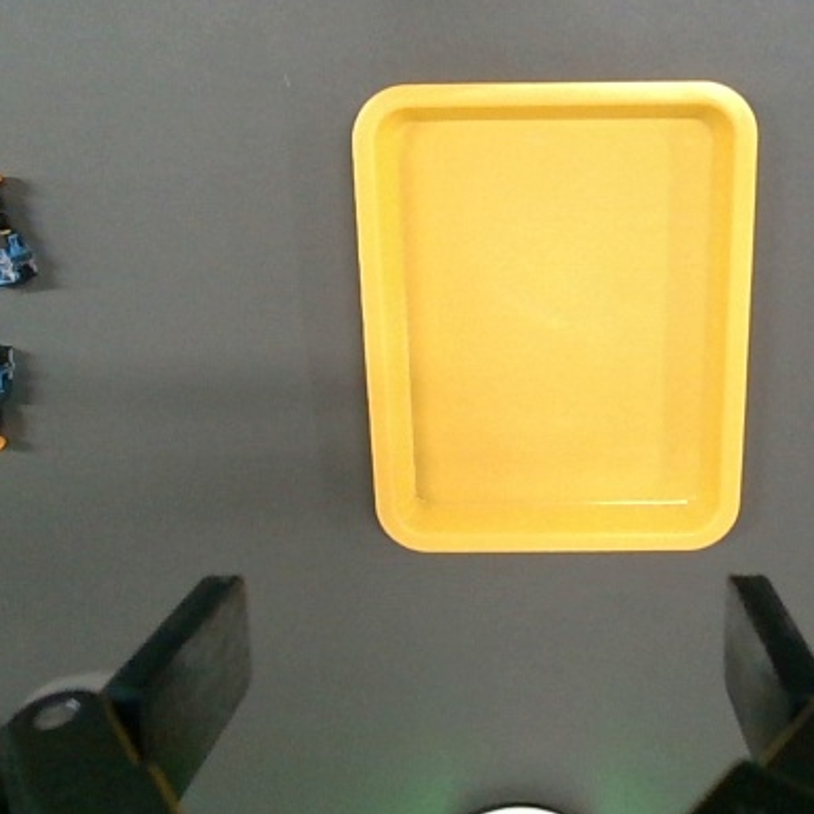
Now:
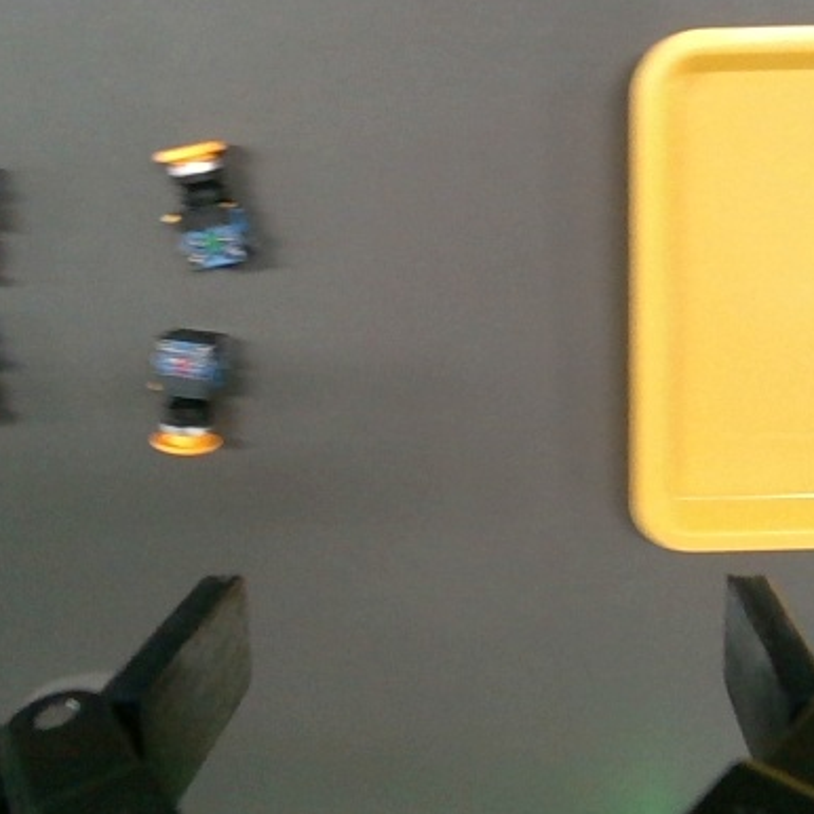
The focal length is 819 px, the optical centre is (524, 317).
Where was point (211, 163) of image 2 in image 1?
out of view
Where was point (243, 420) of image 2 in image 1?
[29, 425]
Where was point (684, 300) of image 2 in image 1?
[416, 323]
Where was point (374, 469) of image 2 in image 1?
[147, 472]
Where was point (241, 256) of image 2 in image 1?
[17, 277]
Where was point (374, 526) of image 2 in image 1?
[149, 524]
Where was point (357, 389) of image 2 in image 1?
[129, 398]
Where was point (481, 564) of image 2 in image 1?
[248, 561]
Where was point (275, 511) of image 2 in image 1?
[59, 509]
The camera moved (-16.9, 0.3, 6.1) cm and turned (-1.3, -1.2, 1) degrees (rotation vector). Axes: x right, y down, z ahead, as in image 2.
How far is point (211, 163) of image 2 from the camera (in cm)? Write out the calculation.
In image 1: out of view, so can't triangulate
Depth by eye ≈ 49.7 cm
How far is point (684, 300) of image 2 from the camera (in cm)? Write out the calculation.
In image 1: (416, 323)
Lens distortion: small
With the camera's turn undone = (416, 323) rotated by (1.3, 1.2, -1) degrees = (433, 306)
Parallax in x = 433 - 684 = -251 px
Pixels from centre = 433 - 524 = -91 px
Depth = (focal length * move right - pixels from centre * move ahead) / parallax = (819 * (-16.9) - (-91) * 6.1) / (-251) = (-13841.1 - (-555.1)) / (-251) = -13286 / (-251) = 52.9 cm
